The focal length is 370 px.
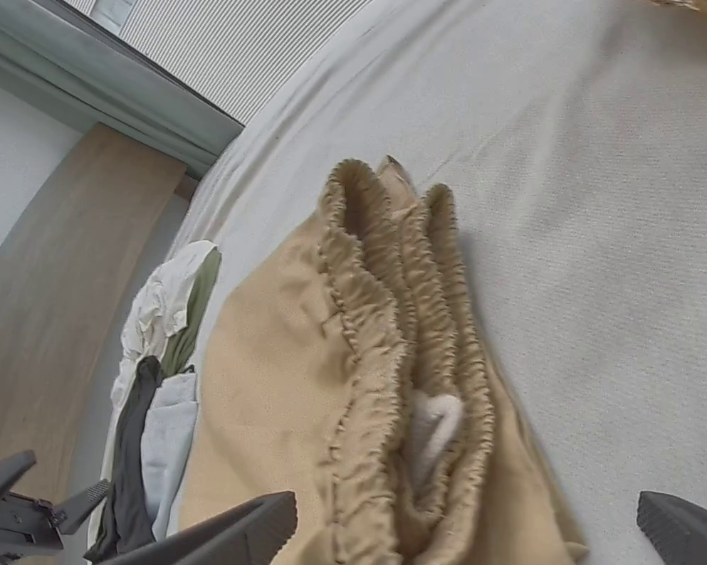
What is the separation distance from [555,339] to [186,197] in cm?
150.8

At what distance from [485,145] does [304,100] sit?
18.84 inches

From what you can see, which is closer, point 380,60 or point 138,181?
point 380,60

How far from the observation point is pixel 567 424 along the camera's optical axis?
0.091 meters

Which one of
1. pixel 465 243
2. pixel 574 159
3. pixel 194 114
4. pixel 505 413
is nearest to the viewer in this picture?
pixel 505 413

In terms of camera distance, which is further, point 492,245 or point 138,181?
point 138,181

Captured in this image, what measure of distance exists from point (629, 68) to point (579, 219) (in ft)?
0.275

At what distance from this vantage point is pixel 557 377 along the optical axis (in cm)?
10.0

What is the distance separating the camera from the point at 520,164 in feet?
0.502

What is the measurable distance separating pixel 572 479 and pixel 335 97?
0.488m

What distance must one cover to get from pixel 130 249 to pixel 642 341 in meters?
1.303

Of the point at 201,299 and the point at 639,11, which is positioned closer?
the point at 639,11

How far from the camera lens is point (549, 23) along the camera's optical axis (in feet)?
0.619

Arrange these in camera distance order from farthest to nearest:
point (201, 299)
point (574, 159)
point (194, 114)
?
point (194, 114) → point (201, 299) → point (574, 159)

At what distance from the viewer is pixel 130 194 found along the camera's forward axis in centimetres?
120.0

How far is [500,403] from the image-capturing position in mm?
109

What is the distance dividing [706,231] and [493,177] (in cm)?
10.1

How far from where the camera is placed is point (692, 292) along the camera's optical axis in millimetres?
74

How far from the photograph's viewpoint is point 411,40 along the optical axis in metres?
0.365

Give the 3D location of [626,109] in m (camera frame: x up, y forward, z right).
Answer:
(0.074, 0.115, 0.105)

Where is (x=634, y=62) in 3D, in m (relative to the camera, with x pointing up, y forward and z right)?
(0.104, 0.120, 0.117)

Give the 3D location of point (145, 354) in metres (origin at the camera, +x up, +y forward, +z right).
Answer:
(-0.106, 0.573, -0.336)

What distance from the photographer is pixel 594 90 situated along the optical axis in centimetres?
13.4
